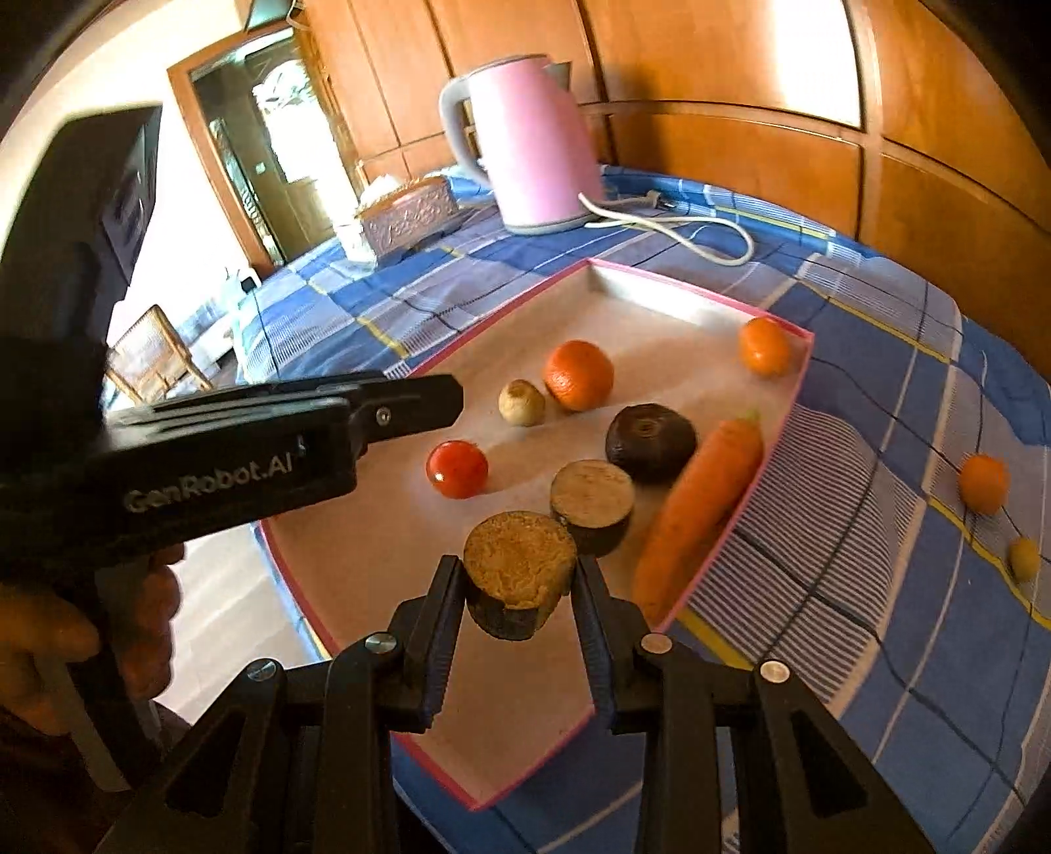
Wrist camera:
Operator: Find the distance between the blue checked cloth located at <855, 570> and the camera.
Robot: 0.134 m
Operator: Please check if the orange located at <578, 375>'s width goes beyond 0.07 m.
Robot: No
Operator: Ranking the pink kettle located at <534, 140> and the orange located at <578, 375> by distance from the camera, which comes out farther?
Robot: The pink kettle
